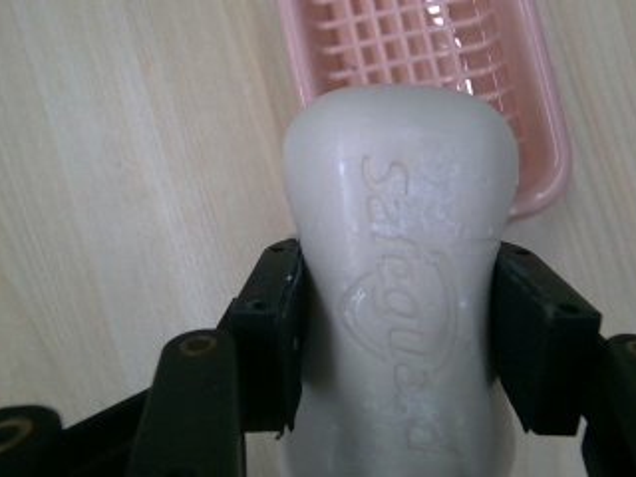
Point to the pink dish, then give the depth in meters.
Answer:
[428, 50], 0.157 meters

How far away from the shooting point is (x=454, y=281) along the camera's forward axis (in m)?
0.07

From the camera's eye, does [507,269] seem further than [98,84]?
No

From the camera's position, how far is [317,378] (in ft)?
0.25

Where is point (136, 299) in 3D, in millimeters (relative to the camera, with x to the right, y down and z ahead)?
(-71, 24, 175)

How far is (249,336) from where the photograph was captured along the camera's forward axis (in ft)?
0.22

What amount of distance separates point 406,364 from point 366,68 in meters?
0.12

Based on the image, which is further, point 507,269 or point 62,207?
point 62,207

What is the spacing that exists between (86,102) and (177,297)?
0.09m

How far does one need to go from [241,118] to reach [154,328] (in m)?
0.09

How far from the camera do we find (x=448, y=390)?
0.07 m

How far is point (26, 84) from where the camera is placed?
18.2 cm

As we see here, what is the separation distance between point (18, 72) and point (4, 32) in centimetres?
1.7

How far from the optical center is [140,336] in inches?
6.83

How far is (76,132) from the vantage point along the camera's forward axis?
0.18 meters

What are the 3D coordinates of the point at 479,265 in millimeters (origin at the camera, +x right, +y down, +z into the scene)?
(27, 5, 71)

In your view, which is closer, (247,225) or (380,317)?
(380,317)

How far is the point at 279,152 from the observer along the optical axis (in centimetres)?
17.4
